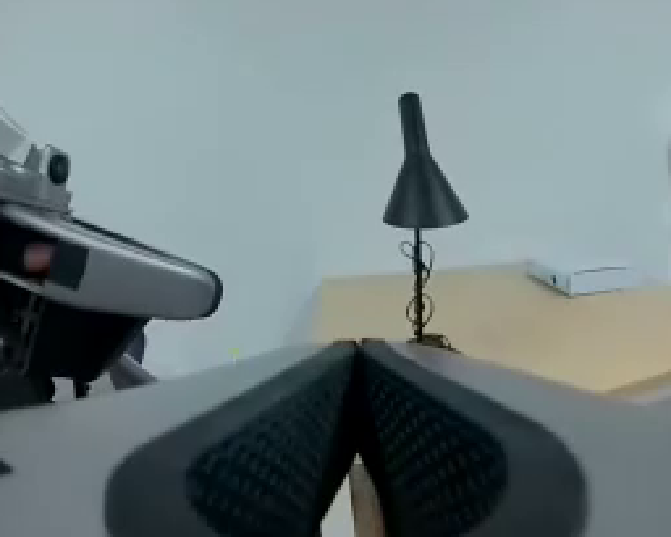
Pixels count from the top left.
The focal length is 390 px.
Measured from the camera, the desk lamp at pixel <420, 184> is 0.6 m away.
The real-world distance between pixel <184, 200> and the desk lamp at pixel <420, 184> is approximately 1.2 m.
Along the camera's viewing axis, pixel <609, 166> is 1.5 m out.
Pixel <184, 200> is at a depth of 1.5 m.
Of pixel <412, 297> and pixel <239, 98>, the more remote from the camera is pixel <239, 98>.
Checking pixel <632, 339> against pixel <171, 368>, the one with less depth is pixel <632, 339>.
